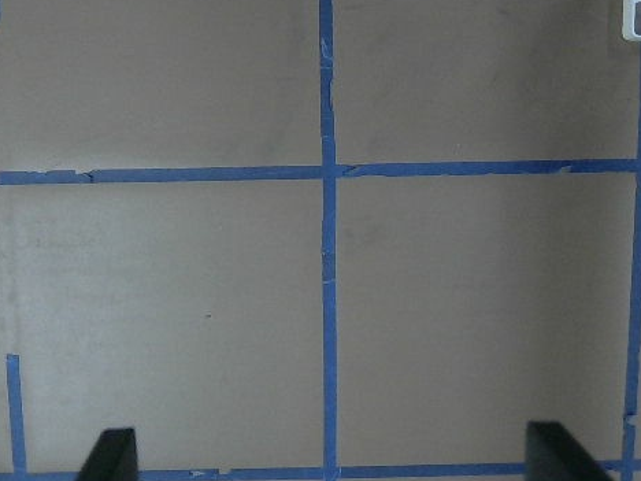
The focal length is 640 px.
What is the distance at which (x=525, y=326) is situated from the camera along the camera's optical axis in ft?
1.668

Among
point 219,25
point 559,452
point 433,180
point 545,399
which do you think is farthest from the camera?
point 545,399

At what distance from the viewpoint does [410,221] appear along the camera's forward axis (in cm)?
48.9

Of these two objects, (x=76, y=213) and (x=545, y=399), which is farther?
(x=545, y=399)

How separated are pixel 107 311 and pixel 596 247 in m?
0.378

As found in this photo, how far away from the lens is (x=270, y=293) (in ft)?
1.608

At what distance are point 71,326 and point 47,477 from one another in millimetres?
125

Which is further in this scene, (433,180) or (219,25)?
(433,180)

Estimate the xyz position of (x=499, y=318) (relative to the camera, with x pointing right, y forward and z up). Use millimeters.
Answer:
(138, 506, -60)

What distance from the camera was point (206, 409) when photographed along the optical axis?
50.1 centimetres

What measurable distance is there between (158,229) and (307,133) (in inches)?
5.27

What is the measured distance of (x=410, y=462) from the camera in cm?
52.0

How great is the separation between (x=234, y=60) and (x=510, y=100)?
0.206 metres

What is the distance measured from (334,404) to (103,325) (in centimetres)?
19.0

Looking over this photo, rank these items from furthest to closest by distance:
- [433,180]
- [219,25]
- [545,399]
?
[545,399] → [433,180] → [219,25]

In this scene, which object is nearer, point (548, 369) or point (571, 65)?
point (571, 65)

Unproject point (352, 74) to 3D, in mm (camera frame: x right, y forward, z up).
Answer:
(24, 468, 122)

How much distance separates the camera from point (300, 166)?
0.476m

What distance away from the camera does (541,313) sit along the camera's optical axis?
508 millimetres

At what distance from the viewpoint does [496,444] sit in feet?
1.714

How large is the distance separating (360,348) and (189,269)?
14.6cm

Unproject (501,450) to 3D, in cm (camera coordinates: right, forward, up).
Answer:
(14.3, 52.4, -16.6)

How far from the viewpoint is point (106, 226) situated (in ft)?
1.550
